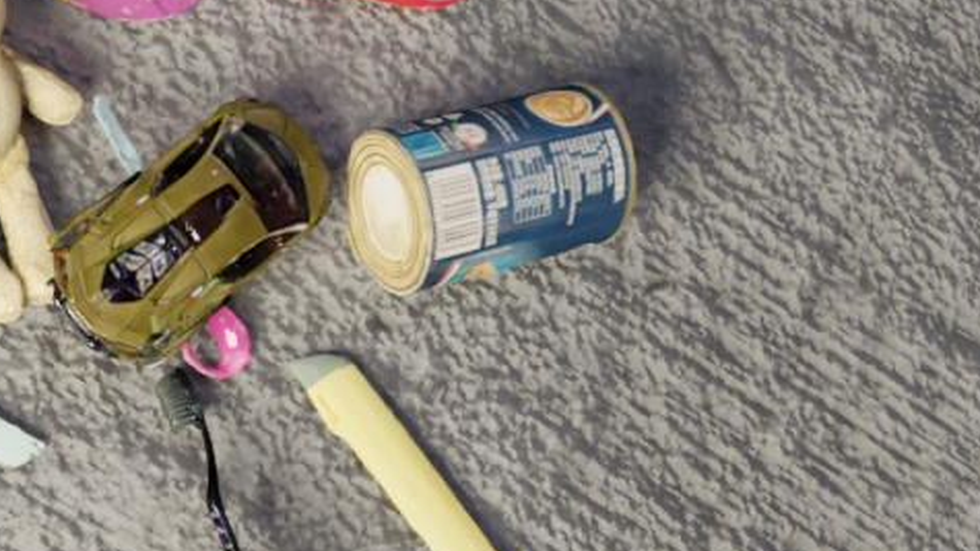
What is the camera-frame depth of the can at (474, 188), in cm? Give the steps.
Edge pixels: (349, 223), (635, 153)
Actual span parallel to the image plane ≈ 13.2 cm
Span in the image = √((635 - 349)² + (223 - 153)²) = 294 px
Focal length ≈ 1890 px
Depth = focal length · actual span / span in the image = 1890 · 13.2 / 294 = 84.9 cm
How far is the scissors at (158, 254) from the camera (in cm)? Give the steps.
Edge pixels: (220, 106), (220, 377)
Actual span parallel to the image plane ≈ 11.8 cm
Span in the image = 377 - 106 = 271 px
Depth = focal length · actual span / span in the image = 1890 · 11.8 / 271 = 82.3 cm
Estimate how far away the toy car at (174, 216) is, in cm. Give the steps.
Edge pixels: (72, 323), (313, 143)
Actual span parallel to the image plane ≈ 12.7 cm
Span in the image = √((313 - 72)² + (323 - 143)²) = 301 px
Depth = focal length · actual span / span in the image = 1890 · 12.7 / 301 = 79.7 cm
